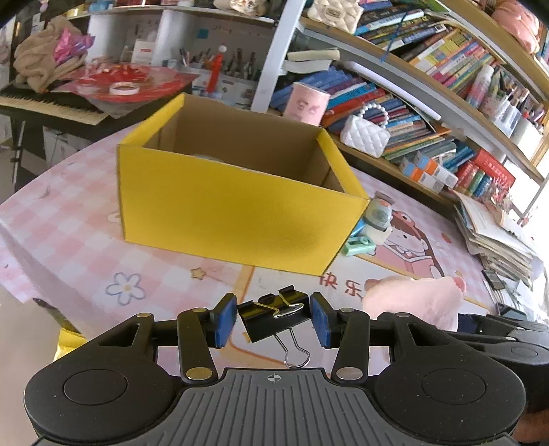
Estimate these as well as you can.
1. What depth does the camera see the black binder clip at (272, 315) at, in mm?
The scene depth at the black binder clip at (272, 315) is 138 millimeters.
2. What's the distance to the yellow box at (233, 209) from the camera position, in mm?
Looking through the camera, the yellow box at (233, 209) is about 231 millimeters away.
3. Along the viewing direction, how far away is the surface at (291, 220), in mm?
The camera sees the surface at (291, 220) at a depth of 244 millimeters.
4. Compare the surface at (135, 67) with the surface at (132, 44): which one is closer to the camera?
In the comparison between the surface at (135, 67) and the surface at (132, 44), the closer to the camera is the surface at (135, 67).
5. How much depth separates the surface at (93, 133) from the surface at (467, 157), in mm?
Subtracting the depth of the surface at (93, 133) from that of the surface at (467, 157) gives 193 millimeters.
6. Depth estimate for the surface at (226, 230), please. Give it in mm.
In camera coordinates, the surface at (226, 230) has a depth of 248 millimeters.
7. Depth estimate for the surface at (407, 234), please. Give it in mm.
The scene depth at the surface at (407, 234) is 474 millimeters.
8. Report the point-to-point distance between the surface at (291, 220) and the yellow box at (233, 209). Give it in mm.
Straight-line distance, the surface at (291, 220) to the yellow box at (233, 209): 56 millimeters.
